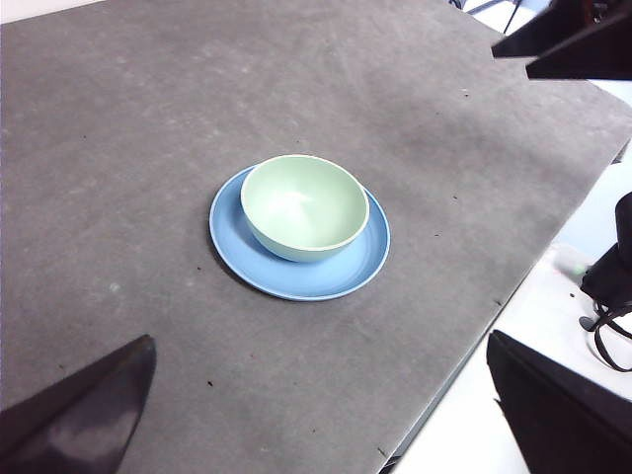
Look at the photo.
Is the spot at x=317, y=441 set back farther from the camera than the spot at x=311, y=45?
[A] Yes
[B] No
B
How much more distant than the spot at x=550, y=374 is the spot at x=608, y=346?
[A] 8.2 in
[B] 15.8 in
B
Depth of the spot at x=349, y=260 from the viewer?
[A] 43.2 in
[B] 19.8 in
B
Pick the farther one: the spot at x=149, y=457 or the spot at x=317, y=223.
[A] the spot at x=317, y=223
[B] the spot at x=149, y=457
A
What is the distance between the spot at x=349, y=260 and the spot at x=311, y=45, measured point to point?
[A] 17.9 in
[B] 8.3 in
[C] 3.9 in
A
